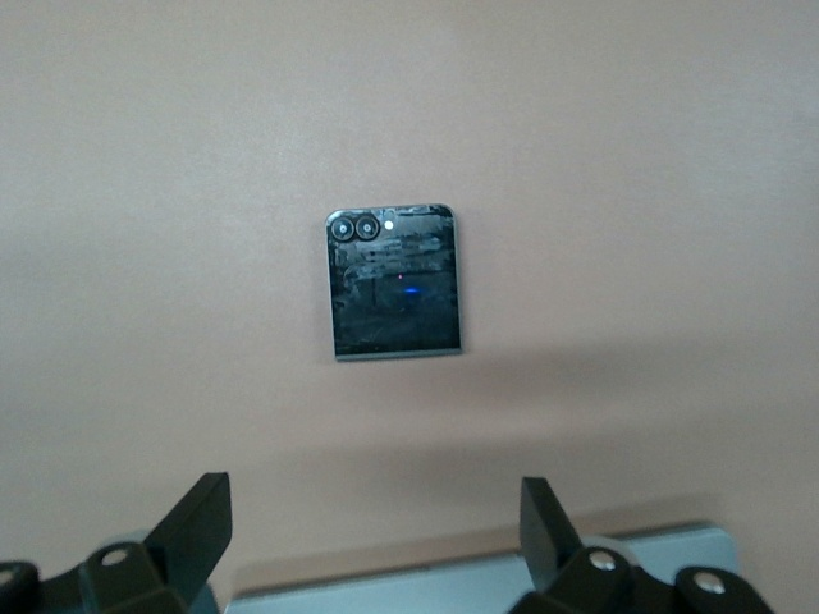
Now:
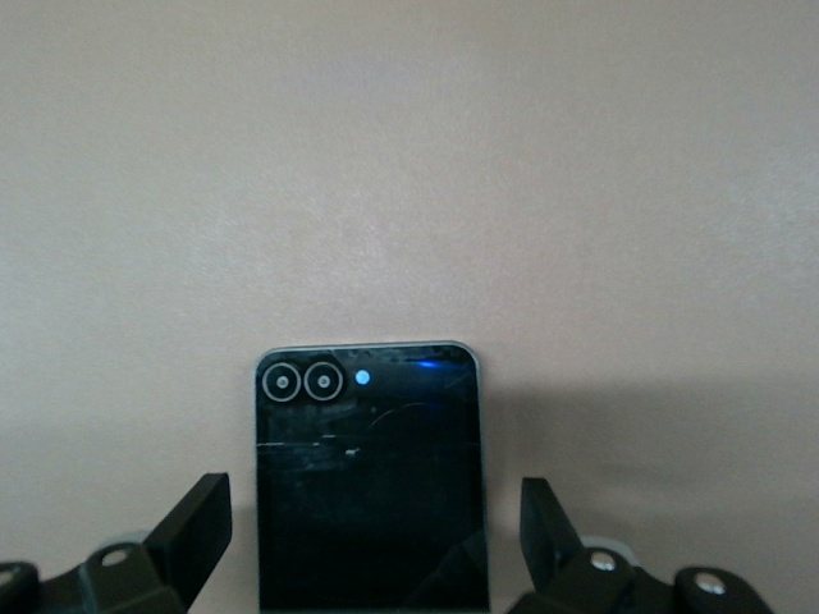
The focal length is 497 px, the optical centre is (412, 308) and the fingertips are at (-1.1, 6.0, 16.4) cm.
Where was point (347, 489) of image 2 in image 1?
[382, 288]
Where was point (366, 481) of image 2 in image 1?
[393, 283]
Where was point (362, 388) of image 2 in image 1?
[389, 231]
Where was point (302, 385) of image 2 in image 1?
[354, 230]
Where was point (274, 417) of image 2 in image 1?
[338, 249]
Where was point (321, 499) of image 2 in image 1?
[368, 295]
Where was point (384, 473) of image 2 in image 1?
[403, 280]
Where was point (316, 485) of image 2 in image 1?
[364, 289]
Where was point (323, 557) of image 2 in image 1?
[369, 329]
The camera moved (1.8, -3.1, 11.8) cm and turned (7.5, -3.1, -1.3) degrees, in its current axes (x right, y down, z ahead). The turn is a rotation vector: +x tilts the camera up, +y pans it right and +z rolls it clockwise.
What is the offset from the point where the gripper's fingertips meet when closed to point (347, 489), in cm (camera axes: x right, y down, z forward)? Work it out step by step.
Match in image 1: (382, 288)
Lens distortion: small
With the camera's turn undone = (382, 288) rotated by (-7.5, 3.1, 1.3) degrees = (409, 353)
Parallax in y = 353 - 489 = -136 px
Pixels from centre = 353 - 308 = 45 px
Depth = (focal length * move down - pixels from centre * move ahead) / parallax = (497 * (-3.1) - 45 * 11.8) / (-136) = (-1540.7 - 531) / (-136) = -2071.7 / (-136) = 15.2 cm
Right of the camera = (x - centre x) * depth / focal length = (347 - 412) * 15.2 / 497 = -2.0 cm
Down from the camera = (y - centre y) * depth / focal length = (489 - 308) * 15.2 / 497 = 5.5 cm
From the fingertips = (right, down, depth) - fingertips = (-2.0, 5.5, 15.2) - (-1.1, 6.0, 16.4) = (-0.9, -0.5, -1.2) cm
If I closed now, would that point be between the fingertips? yes
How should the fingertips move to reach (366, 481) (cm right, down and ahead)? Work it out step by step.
Match in image 1: (393, 283)
Lens distortion: small
With the camera's turn undone = (393, 283) rotated by (-7.5, 3.1, 1.3) degrees = (420, 348)
Parallax in y = 348 - 481 = -133 px
Pixels from centre = 348 - 308 = 40 px
Depth = (focal length * move down - pixels from centre * move ahead) / parallax = (497 * (-3.1) - 40 * 11.8) / (-133) = (-1540.7 - 472) / (-133) = -2012.7 / (-133) = 15.1 cm
Right of the camera = (x - centre x) * depth / focal length = (366 - 412) * 15.1 / 497 = -1.4 cm
Down from the camera = (y - centre y) * depth / focal length = (481 - 308) * 15.1 / 497 = 5.3 cm
From the fingertips = (right, down, depth) - fingertips = (-1.4, 5.3, 15.1) - (-1.1, 6.0, 16.4) = (-0.3, -0.7, -1.3) cm
If I closed now, would that point be between the fingertips? yes
